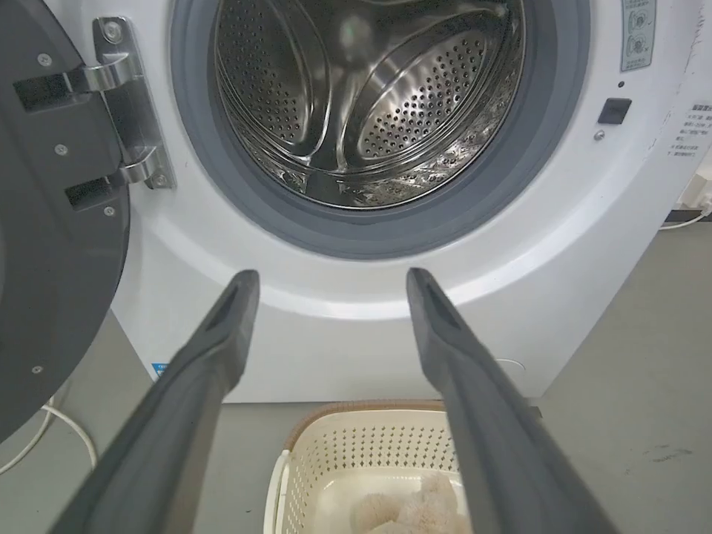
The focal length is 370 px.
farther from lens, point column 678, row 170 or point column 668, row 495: point column 668, row 495
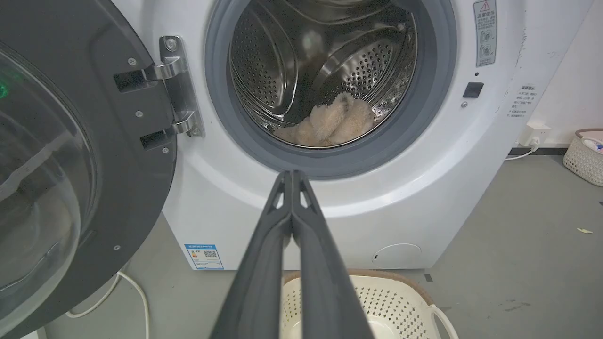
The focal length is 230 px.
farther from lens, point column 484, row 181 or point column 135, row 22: point column 484, row 181
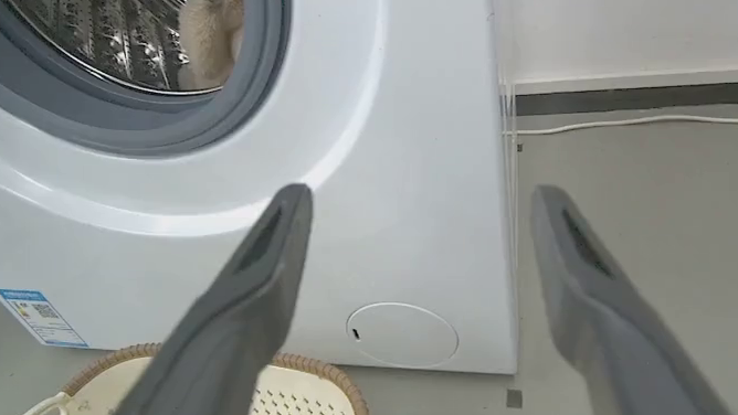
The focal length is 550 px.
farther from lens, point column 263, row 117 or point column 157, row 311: point column 157, row 311
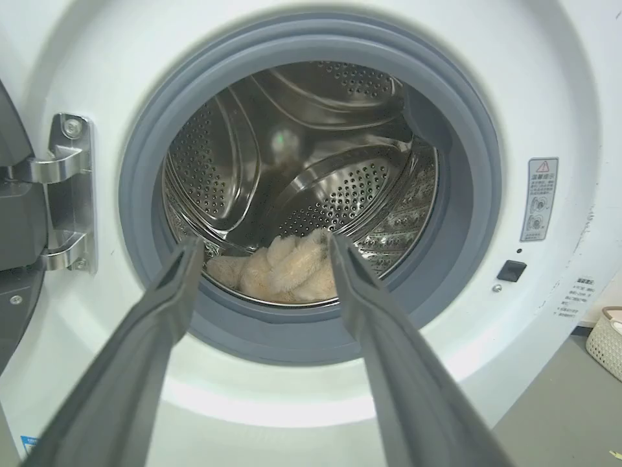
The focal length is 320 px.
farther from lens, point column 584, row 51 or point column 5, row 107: point column 584, row 51
